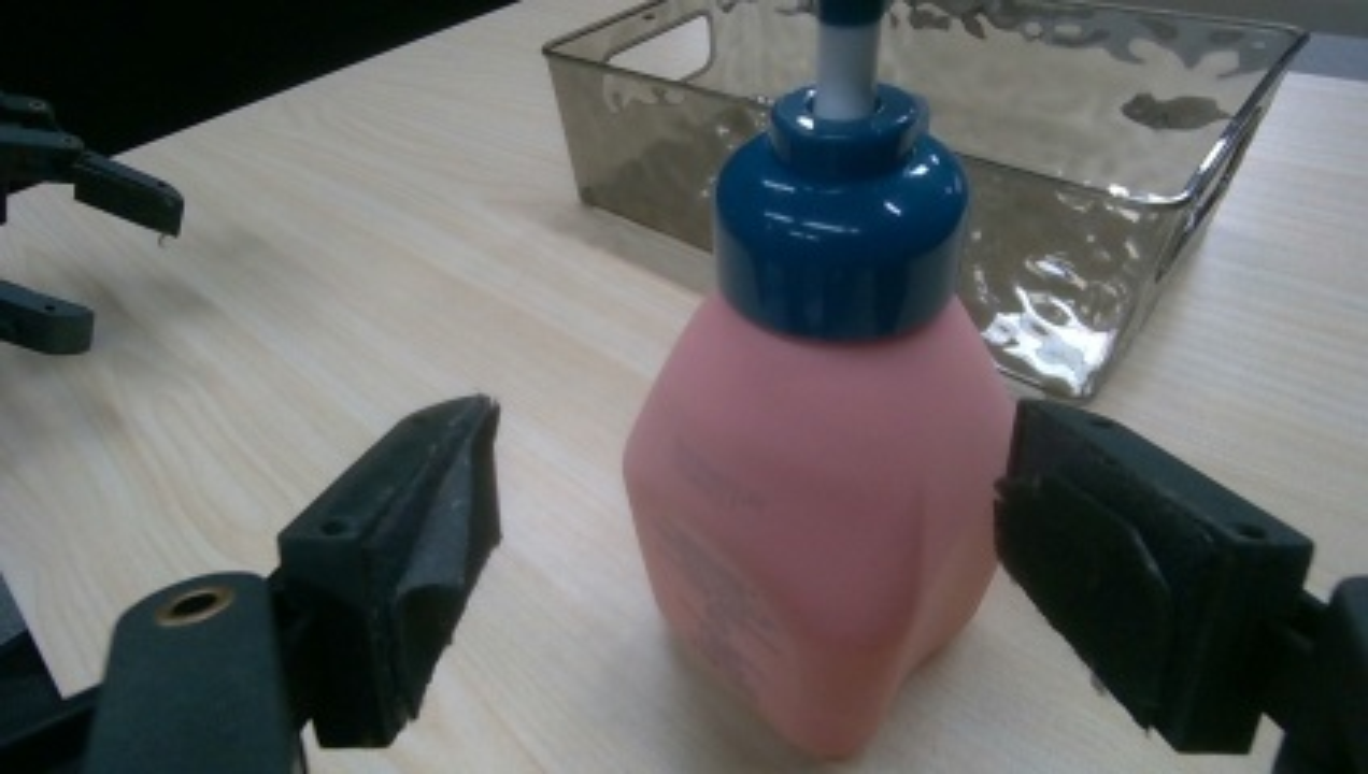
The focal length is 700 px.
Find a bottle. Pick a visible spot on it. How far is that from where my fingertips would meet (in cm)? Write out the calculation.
Where the fingertips would meet: at (738, 427), depth ≈ 11.2 cm
Bottle: at (814, 459), depth ≈ 10.9 cm
Forward = object depth − fingertip depth = 10.9 − 11.2 = -0.3 cm
Right of the fingertips ≈ 1.2 cm
Down from the fingertips ≈ 0.5 cm
Distance = √(forward² + right² + down²) = √((-0.3)² + 1.2² + 0.5²) = 1.3 cm
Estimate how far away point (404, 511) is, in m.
0.071
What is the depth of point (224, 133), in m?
0.486
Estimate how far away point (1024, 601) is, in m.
0.188
